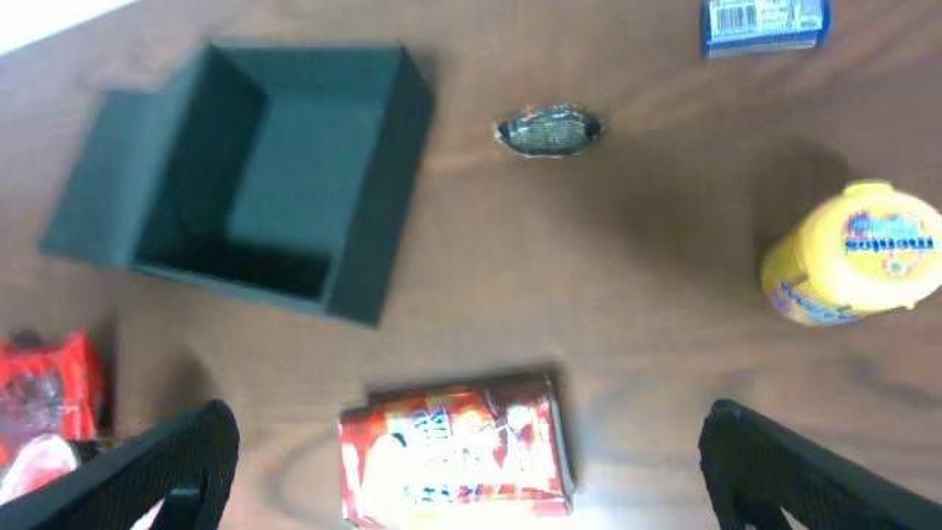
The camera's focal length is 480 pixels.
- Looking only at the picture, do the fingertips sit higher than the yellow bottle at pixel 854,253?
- no
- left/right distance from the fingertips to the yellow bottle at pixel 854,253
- 176 mm right
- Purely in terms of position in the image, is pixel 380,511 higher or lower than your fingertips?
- lower
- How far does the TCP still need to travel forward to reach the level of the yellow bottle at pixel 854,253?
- ~128 mm
